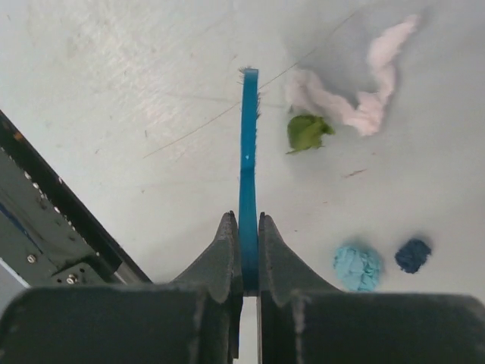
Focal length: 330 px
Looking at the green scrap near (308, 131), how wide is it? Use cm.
About 3.8cm

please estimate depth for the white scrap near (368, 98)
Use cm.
About 27.3cm

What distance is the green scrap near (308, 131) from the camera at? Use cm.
About 28.3cm

